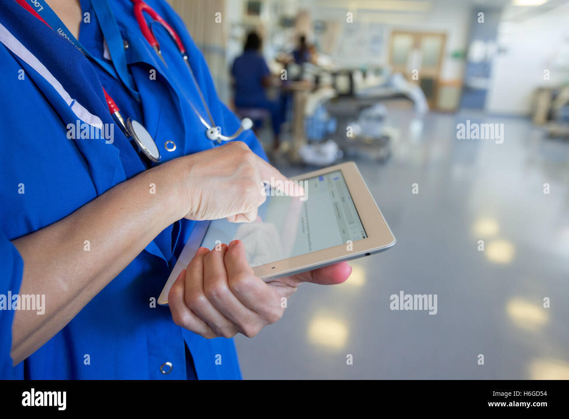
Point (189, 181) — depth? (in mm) 369 mm
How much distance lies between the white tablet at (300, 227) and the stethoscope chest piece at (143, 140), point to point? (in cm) 16.8 cm
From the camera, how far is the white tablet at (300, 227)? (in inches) 16.5 in
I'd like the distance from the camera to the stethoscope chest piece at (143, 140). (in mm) 393 mm
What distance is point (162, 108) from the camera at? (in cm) 42.7 cm
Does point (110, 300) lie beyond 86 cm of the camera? No
